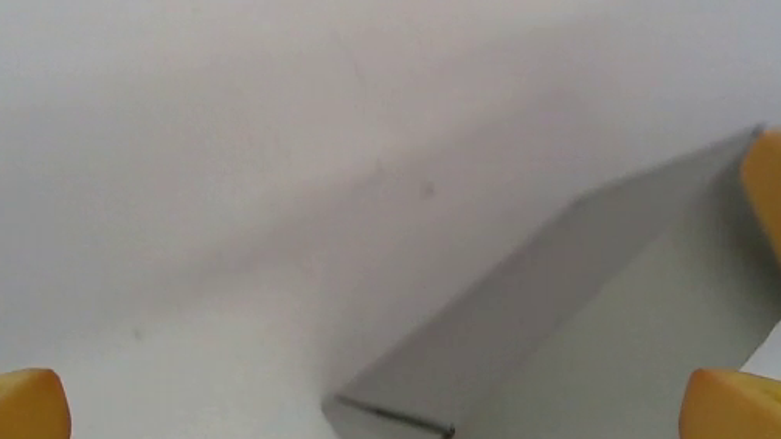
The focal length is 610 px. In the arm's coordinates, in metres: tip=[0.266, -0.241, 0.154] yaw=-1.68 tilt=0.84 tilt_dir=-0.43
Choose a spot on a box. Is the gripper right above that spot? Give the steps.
Box: pixel (520, 418)
Going straight down, the gripper lands at: (254, 387)
Error right in the picture ≈ 0.044 m
Error up in the picture ≈ -0.006 m
Picture right, in the arm's axes = (cos(yaw), sin(yaw)) = (cos(-1.68), sin(-1.68)) = (-0.109, -0.994)
Picture up, in the arm's axes = (-sin(yaw), cos(yaw)) = (0.994, -0.109)
Move = error right * picture right + error up * picture up = 0.044 * (-0.109, -0.994) + (-0.006) * (0.994, -0.109) = (-0.011, -0.043) m
Goal = tip + move = (0.266, -0.241) + (-0.011, -0.043) = (0.255, -0.284) m
Distance to move = sqrt((-0.011)^2 + (-0.043)^2) = 0.044 m
Lined up (within 0.02 m)? 0.044 >= 0.02, so no
